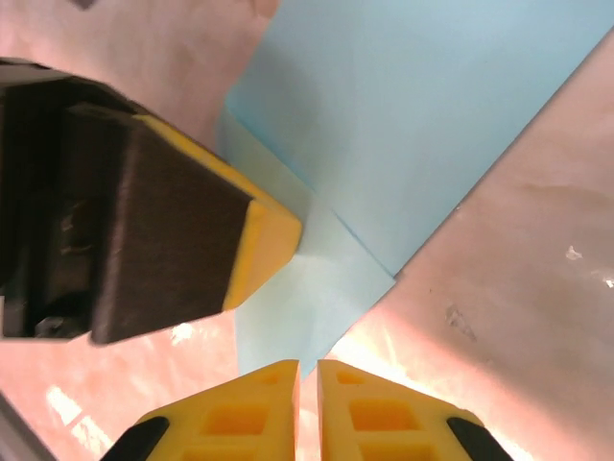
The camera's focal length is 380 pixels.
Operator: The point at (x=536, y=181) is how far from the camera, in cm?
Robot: Roughly 10.5 centimeters from the viewpoint.
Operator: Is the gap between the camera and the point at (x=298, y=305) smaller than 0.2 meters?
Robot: Yes
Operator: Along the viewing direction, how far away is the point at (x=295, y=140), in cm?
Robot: The camera is 13.7 centimeters from the point at (x=295, y=140).
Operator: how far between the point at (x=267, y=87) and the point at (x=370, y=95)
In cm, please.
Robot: I'd say 4.1 centimeters.
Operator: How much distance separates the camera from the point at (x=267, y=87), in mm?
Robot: It's about 141 millimeters away.
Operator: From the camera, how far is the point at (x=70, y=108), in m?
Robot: About 0.080 meters.
